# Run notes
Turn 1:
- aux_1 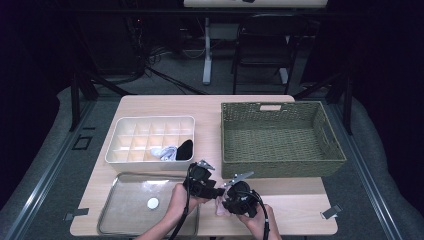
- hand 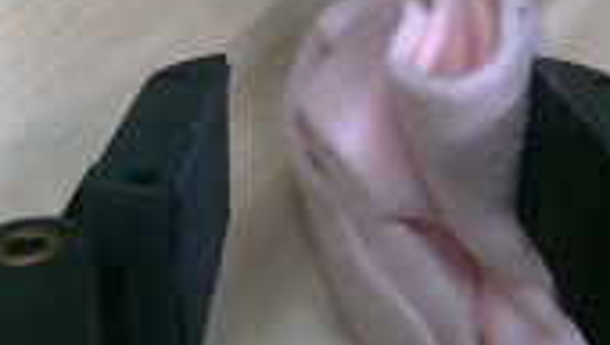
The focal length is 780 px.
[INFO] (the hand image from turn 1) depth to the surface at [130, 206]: 7.8 centimeters.
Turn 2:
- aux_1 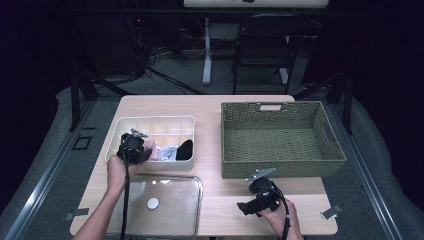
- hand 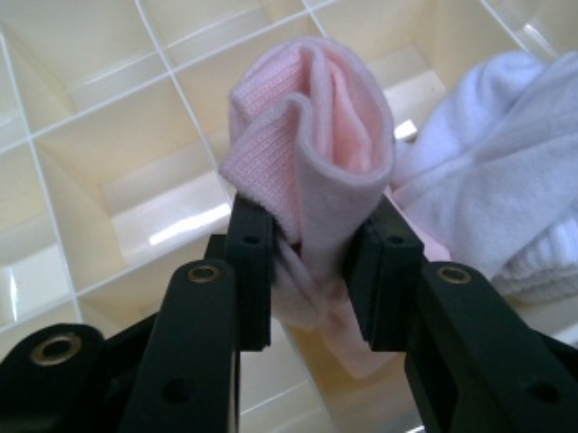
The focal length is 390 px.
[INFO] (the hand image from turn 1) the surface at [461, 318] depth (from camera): 12.9 centimeters.
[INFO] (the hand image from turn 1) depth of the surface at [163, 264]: 8.0 centimeters.
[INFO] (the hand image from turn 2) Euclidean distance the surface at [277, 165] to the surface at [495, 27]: 10.7 centimeters.
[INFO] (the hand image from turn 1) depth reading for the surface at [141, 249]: 7.9 centimeters.
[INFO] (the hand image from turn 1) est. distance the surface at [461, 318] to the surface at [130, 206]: 7.0 centimeters.
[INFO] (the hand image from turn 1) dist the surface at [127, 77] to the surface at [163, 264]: 6.7 centimeters.
